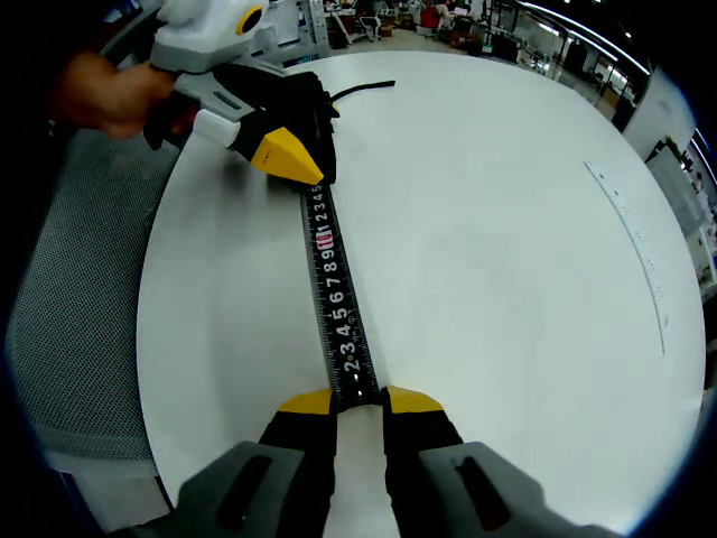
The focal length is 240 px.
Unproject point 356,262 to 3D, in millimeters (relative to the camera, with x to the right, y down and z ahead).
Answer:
(-4, -9, 153)

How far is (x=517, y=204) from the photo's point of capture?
164 mm

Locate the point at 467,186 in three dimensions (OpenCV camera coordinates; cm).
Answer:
(8.7, -7.5, 17.3)

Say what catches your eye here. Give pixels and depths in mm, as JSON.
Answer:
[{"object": "blade", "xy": [334, 281], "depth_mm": 136}]

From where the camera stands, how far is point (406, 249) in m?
0.154

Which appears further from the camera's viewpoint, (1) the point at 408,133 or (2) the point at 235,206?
(1) the point at 408,133

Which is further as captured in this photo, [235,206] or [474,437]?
[235,206]

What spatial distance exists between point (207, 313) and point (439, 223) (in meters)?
0.181

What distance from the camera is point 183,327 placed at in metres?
0.143

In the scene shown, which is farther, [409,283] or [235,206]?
[235,206]

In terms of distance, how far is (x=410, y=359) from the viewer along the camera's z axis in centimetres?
12.8

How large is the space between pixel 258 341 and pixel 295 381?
35mm

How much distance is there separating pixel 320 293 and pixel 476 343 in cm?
9.8

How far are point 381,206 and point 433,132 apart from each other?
118 millimetres

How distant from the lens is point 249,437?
0.113m

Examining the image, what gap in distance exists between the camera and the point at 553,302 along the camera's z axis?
0.131 meters

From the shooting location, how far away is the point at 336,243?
0.147m

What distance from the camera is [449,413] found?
0.114 meters
